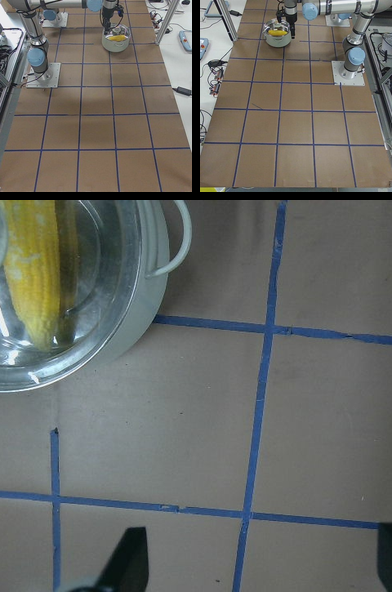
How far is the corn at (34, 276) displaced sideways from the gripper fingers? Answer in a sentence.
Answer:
The TCP must translate sideways to align with the corn at (34, 276), by 18.5 centimetres to the left.
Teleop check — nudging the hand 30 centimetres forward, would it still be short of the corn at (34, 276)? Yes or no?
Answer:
no
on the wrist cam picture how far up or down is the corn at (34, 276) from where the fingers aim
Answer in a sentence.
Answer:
Looking through the wrist camera, the vertical separation between the gripper's forward line and the corn at (34, 276) is 14.2 centimetres up.
